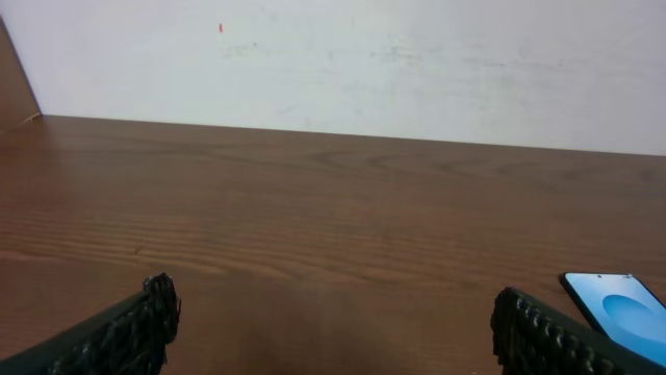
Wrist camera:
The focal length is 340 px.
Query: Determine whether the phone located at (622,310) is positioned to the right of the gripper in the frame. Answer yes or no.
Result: Yes
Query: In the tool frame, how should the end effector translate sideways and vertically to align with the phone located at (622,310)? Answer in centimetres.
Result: You'd move 25.7 centimetres right and 15.8 centimetres down.
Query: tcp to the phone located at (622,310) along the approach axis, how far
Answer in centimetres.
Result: 15.0 centimetres or so.
